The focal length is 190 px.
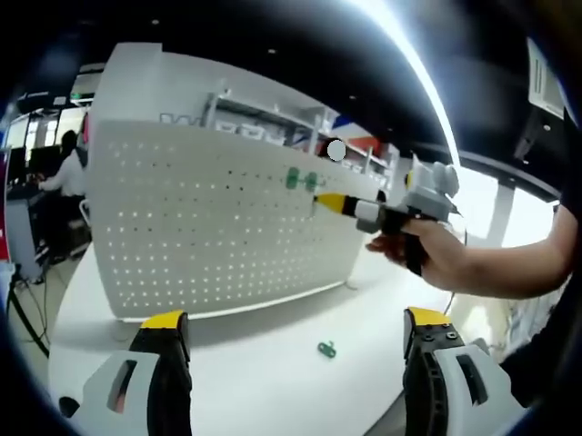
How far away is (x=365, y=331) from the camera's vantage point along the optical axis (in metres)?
0.41

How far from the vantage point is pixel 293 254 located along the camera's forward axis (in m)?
0.45

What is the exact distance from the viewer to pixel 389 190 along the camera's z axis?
482.2 cm

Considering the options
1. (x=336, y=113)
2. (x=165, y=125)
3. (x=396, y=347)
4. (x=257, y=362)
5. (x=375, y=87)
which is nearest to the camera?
(x=165, y=125)

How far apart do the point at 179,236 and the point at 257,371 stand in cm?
27.2

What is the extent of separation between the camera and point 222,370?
0.25 m

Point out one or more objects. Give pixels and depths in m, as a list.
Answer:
- spare hook (327, 349): 0.332 m
- white pegboard (200, 236): 0.306 m
- table (264, 381): 0.245 m

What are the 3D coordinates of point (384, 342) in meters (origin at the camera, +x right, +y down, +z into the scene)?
(0.224, 0.300, 0.374)

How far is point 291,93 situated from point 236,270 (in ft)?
10.93

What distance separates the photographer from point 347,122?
3.83m

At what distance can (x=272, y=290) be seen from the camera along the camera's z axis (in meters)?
0.45

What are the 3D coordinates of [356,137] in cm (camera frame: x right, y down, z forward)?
(143.7, -196.6, 403.3)

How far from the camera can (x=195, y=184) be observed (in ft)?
0.89

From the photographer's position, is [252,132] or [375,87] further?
[375,87]

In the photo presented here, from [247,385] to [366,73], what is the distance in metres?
3.33

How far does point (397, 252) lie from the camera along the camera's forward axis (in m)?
0.24

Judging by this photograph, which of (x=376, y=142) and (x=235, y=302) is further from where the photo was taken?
(x=376, y=142)

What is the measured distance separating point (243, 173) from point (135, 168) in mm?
184
